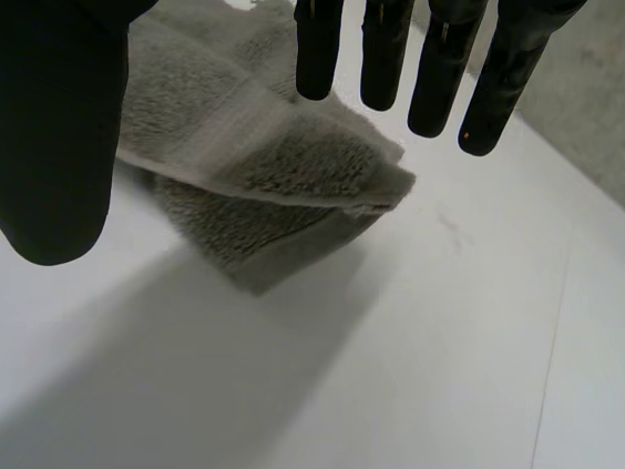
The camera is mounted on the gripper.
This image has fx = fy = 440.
> Is point (512, 387) farther from the camera than point (219, 467)?
Yes.
> In this picture, how far from the camera is point (430, 338)?
25.7 centimeters.
> Does the camera see point (64, 265) from a shorter distance than point (547, 195)?
Yes.
